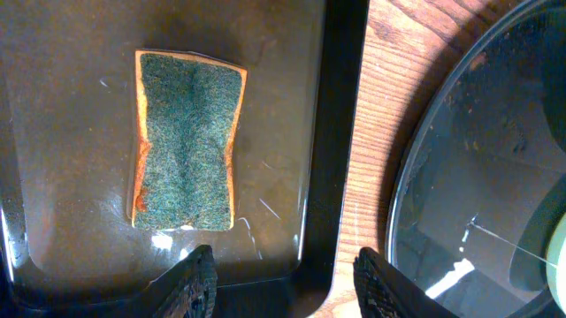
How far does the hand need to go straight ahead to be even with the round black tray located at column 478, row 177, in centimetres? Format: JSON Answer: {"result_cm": 14.5}
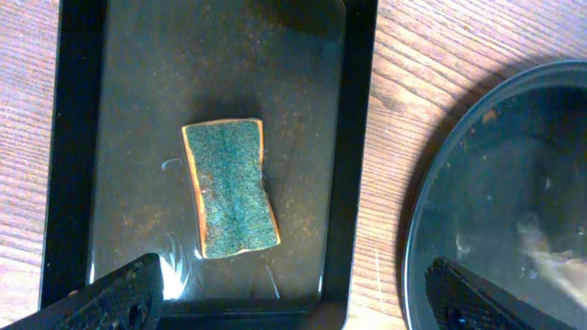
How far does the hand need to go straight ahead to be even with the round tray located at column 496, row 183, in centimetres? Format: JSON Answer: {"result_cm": 16.9}
